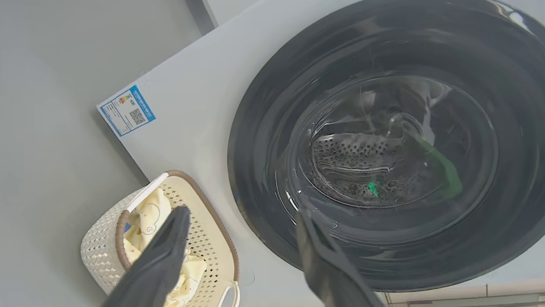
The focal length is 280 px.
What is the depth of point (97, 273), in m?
0.430
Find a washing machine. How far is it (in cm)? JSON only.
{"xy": [385, 103], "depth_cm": 41.1}
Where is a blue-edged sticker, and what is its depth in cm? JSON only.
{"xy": [128, 114], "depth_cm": 51.4}
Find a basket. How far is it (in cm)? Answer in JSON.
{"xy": [209, 244], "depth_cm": 61.3}
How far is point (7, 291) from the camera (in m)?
0.364
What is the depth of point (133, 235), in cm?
50.0
